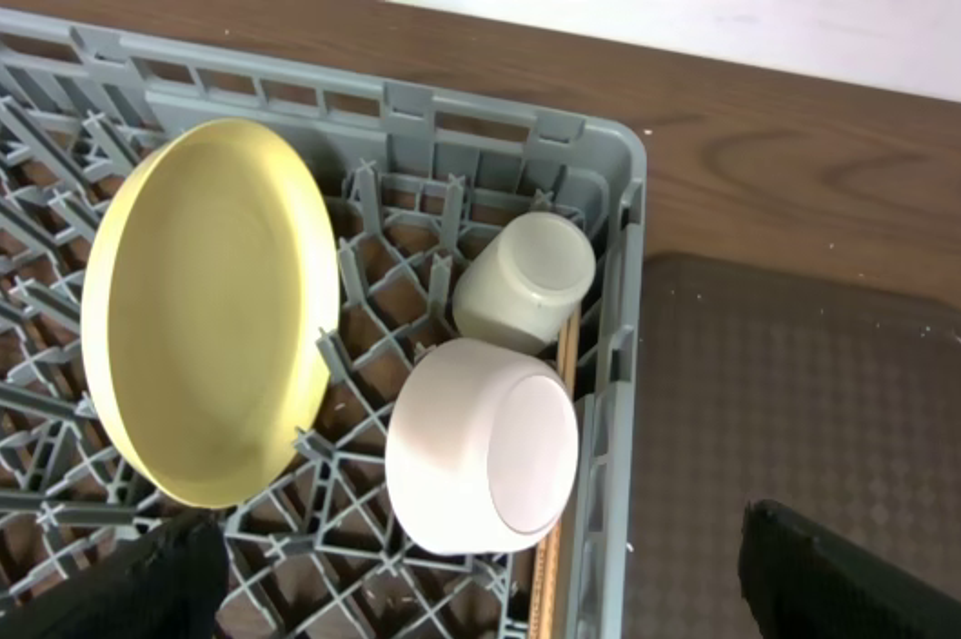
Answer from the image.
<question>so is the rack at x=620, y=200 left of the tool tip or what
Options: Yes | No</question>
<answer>No</answer>
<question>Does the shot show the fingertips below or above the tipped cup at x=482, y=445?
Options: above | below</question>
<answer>below</answer>
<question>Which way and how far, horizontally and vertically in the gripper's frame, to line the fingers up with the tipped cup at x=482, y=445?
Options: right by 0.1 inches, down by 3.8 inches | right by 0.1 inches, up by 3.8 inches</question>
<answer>right by 0.1 inches, down by 3.8 inches</answer>
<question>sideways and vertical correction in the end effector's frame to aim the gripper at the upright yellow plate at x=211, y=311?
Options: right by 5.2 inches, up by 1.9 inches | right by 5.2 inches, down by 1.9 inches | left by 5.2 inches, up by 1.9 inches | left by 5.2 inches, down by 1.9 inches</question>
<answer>left by 5.2 inches, down by 1.9 inches</answer>
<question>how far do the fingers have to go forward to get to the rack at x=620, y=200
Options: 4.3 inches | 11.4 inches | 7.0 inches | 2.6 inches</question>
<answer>11.4 inches</answer>
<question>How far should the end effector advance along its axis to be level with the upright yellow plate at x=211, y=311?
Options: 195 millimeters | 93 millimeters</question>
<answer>195 millimeters</answer>
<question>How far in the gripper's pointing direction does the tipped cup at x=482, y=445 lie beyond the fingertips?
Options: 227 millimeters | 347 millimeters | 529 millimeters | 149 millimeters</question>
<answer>149 millimeters</answer>
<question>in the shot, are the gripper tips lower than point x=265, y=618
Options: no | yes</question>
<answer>no</answer>
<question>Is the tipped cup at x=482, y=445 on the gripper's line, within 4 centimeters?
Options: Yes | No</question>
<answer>No</answer>
